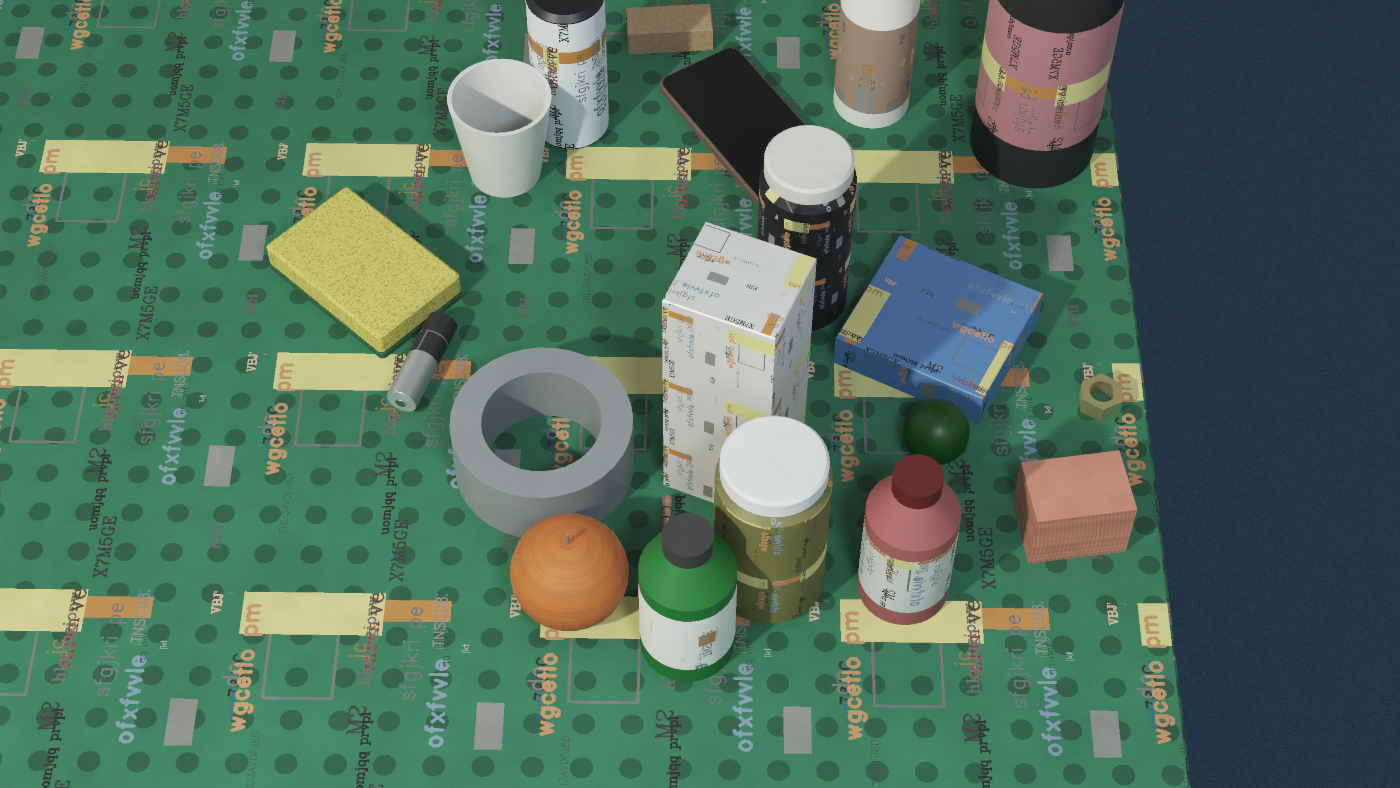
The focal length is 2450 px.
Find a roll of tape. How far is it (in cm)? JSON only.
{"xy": [534, 395], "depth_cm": 158.4}
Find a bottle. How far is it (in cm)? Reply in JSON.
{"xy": [908, 543], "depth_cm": 144.2}
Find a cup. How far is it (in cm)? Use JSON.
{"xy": [501, 110], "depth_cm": 171.3}
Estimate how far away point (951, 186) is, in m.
1.720
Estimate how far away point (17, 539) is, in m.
1.545
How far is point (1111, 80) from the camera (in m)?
2.830
